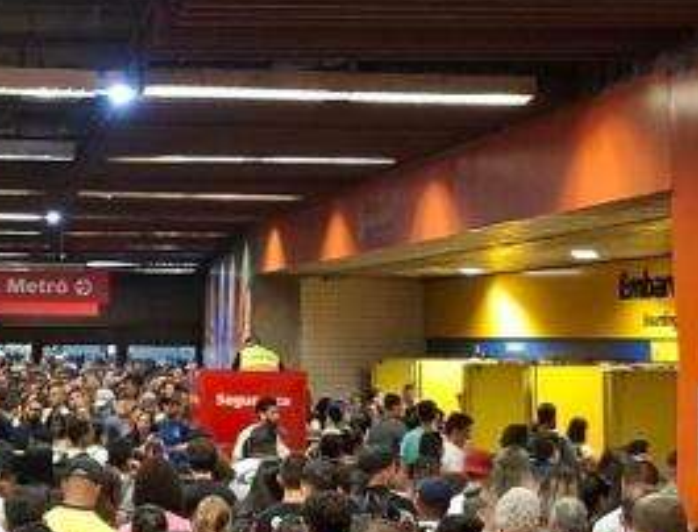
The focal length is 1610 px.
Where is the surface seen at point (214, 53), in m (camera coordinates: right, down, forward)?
(-0.81, -1.28, 9.66)

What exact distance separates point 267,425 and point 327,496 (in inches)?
253

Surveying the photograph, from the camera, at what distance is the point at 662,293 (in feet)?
56.1

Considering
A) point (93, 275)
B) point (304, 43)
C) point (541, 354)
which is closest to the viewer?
point (304, 43)

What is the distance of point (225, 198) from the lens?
65.6ft

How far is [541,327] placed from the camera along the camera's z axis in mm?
20408

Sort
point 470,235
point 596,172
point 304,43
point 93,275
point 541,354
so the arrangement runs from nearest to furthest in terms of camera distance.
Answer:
point 304,43 → point 596,172 → point 470,235 → point 541,354 → point 93,275

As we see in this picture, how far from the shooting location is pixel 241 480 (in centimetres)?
1098

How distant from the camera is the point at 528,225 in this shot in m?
12.7

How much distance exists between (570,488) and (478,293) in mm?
11930

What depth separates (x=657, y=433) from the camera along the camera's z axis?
52.0ft

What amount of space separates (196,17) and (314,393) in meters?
15.5

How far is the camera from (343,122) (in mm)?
12515

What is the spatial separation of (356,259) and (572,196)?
7.48 m

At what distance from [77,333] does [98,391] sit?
2589cm

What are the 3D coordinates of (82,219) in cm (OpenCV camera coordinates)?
(-404, -70, 2426)

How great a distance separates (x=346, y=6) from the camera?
307 inches

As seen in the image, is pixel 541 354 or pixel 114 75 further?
pixel 541 354

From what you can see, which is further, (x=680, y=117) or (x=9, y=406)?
(x=9, y=406)

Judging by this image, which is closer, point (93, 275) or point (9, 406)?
point (9, 406)

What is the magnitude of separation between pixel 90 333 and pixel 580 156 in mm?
39568

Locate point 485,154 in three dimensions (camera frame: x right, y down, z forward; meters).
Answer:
(1.10, -0.91, 13.22)

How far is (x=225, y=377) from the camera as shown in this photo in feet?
51.6
